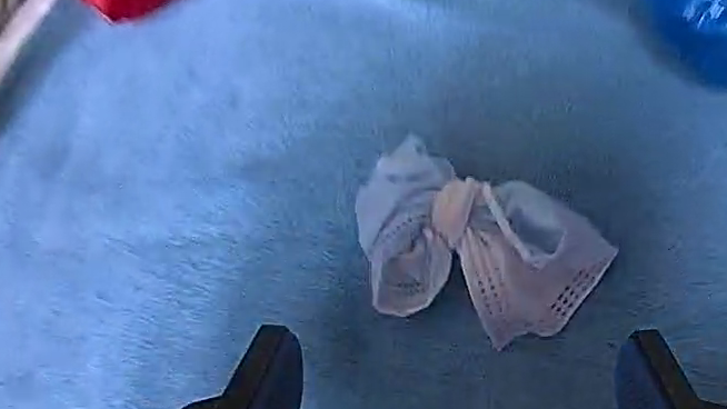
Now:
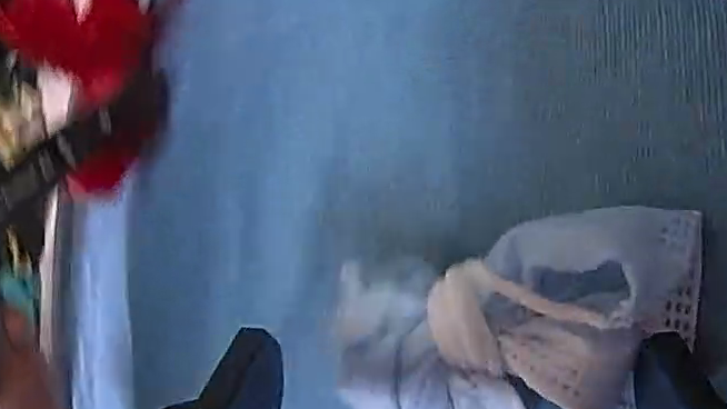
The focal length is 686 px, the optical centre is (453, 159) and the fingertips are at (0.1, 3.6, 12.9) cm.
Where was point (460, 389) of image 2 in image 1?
[425, 239]
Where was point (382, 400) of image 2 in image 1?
[379, 215]
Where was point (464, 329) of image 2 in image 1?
[454, 212]
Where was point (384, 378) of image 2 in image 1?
[389, 203]
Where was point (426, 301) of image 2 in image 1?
[444, 183]
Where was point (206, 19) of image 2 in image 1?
out of view
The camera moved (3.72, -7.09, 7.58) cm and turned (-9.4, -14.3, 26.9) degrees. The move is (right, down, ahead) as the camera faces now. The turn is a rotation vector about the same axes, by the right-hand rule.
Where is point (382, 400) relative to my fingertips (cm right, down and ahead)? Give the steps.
Same point in image 1: (379, 215)
Lens distortion: small
With the camera's turn undone = (379, 215) rotated by (9.4, 14.3, -26.9) degrees = (553, 93)
Parallax in y = 93 - 400 = -307 px
Pixels from centre = 93 - 159 = -66 px
Depth = (focal length * move down - pixels from centre * move ahead) / parallax = (686 * (-7.09) - (-66) * 7.58) / (-307) = (-4863.74 - (-500.28)) / (-307) = -4363.46 / (-307) = 14.2 cm
Right of the camera ~ -1.5 cm
Down from the camera ~ 5.2 cm
From the fingertips = (right, down, depth) - fingertips = (-1.5, 5.2, 14.2) - (0.1, 3.6, 12.9) = (-1.6, 1.6, 1.3) cm
If I closed now, would that point be between the fingertips? no
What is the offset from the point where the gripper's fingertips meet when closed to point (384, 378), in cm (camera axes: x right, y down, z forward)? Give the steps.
Same point in image 1: (389, 203)
Lens distortion: small
With the camera's turn undone = (389, 203) rotated by (9.4, 14.3, -26.9) degrees = (556, 78)
Parallax in y = 78 - 378 = -300 px
Pixels from centre = 78 - 159 = -81 px
Depth = (focal length * move down - pixels from centre * move ahead) / parallax = (686 * (-7.09) - (-81) * 7.58) / (-300) = (-4863.74 - (-613.98)) / (-300) = -4249.76 / (-300) = 14.2 cm
Right of the camera ~ -1.5 cm
Down from the camera ~ 4.7 cm
From the fingertips = (right, down, depth) - fingertips = (-1.5, 4.7, 14.2) - (0.1, 3.6, 12.9) = (-1.6, 1.1, 1.3) cm
If I closed now, would that point be between the fingertips? maybe
